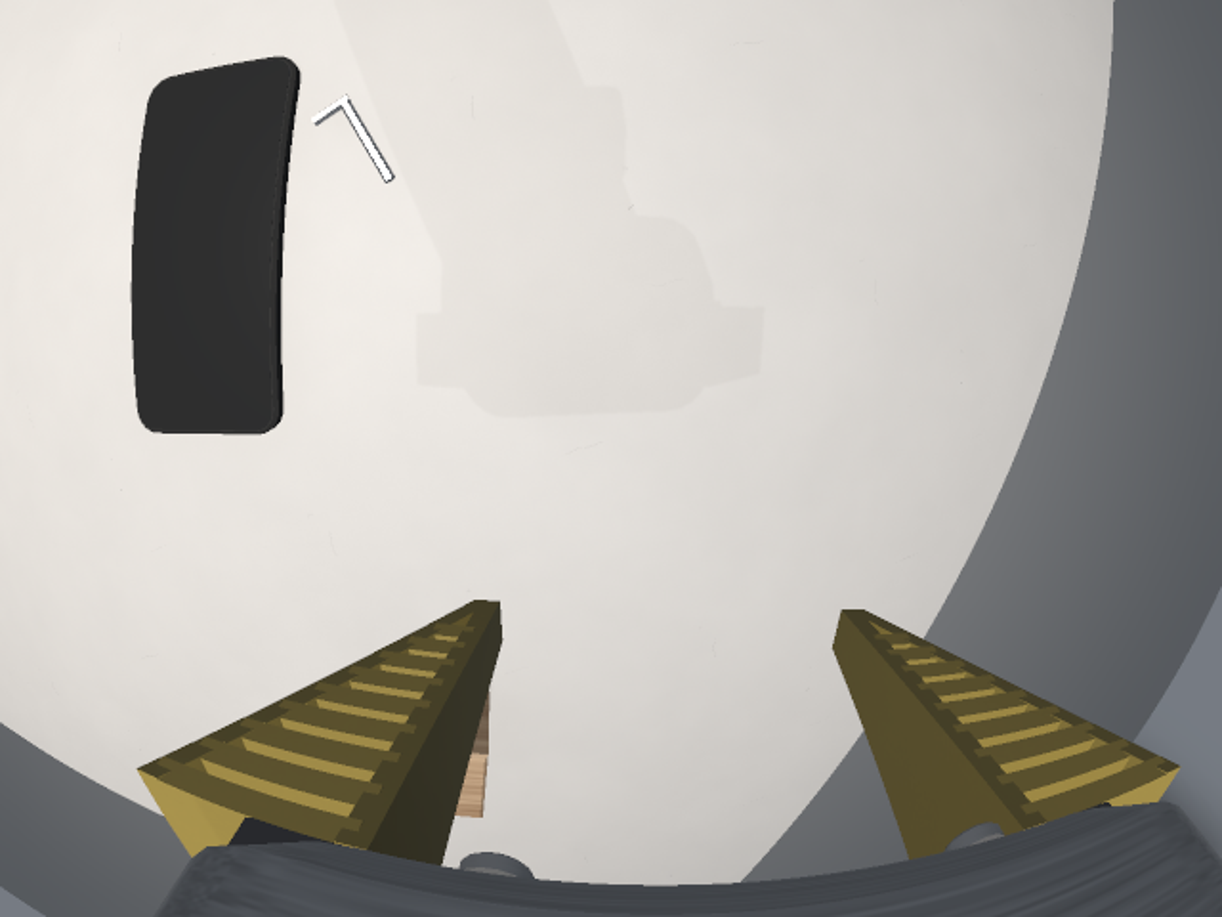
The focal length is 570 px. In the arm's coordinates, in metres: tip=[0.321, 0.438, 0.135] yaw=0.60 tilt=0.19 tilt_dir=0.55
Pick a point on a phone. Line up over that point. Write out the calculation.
Phone: pixel (212, 249)
Spot straight below the gripper: (587, 443)
Error right in the picture: about -0.141 m
Error up in the picture: about 0.077 m
Picture right, in the arm's axes = (cos(yaw), sin(yaw)) = (cos(0.60), sin(0.60)) = (0.825, 0.565)
Picture up, in the arm's axes = (-sin(yaw), cos(yaw)) = (-0.565, 0.825)
Move = error right * picture right + error up * picture up = -0.141 * (0.825, 0.565) + 0.077 * (-0.565, 0.825) = (-0.160, -0.016) m
New position = tip + move = (0.321, 0.438) + (-0.160, -0.016) = (0.161, 0.422) m
Length of the move = sqrt((-0.160)^2 + (-0.016)^2) = 0.161 m
Lined up to begin with (within 0.02 m)? 0.161 >= 0.02, so no
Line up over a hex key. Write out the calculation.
Hex key: pixel (359, 132)
Spot straight below the gripper: (587, 443)
Error right in the picture: about -0.085 m
Error up in the picture: about 0.115 m
Picture right, in the arm's axes = (cos(yaw), sin(yaw)) = (cos(0.60), sin(0.60)) = (0.825, 0.565)
Picture up, in the arm's axes = (-sin(yaw), cos(yaw)) = (-0.565, 0.825)
Move = error right * picture right + error up * picture up = -0.085 * (0.825, 0.565) + 0.115 * (-0.565, 0.825) = (-0.135, 0.047) m
New position = tip + move = (0.321, 0.438) + (-0.135, 0.047) = (0.186, 0.485) m
Length of the move = sqrt((-0.135)^2 + 0.047^2) = 0.143 m
Lined up to begin with (within 0.02 m)? 0.143 >= 0.02, so no
